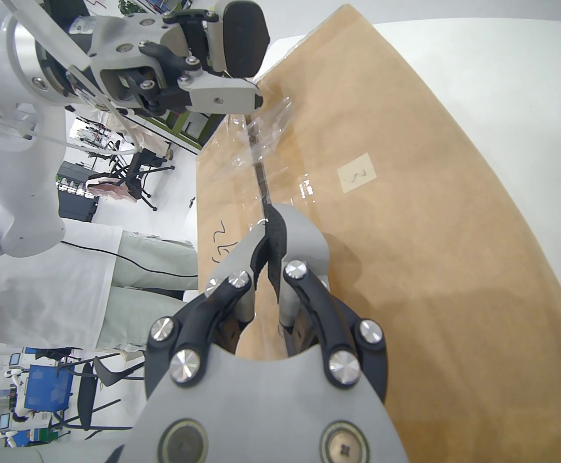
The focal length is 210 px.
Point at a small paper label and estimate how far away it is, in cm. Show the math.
Location: (359, 171)
Opposite edges: (340, 181), (372, 164)
Span in the image = √((372 - 340)² + (181 - 164)²) = 36 px
Real span ≈ 2.0 cm
Depth = focal length · real span / span in the image = 210 · 2.0 / 36 = 11.7 cm
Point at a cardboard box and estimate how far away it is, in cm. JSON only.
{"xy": [435, 254], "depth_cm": 8.9}
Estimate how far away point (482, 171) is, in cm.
8.4
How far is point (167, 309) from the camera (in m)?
0.72
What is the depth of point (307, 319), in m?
0.07
